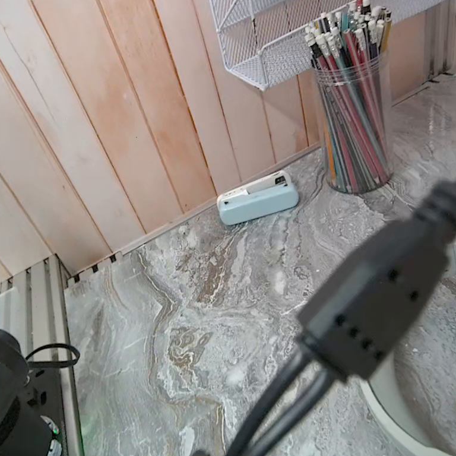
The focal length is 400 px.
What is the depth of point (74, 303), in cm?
52.1
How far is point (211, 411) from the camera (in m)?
0.351
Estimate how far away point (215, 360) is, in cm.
38.7
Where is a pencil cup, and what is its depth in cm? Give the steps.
Pixel: (355, 93)
Edge pixels: (351, 64), (366, 191)
Span in pixels = √((366 - 351)² + (191 - 64)²) = 128 px
Real span ≈ 14.6 cm
Depth = focal length · real span / span in pixels = 400 · 14.6 / 128 = 45.6 cm
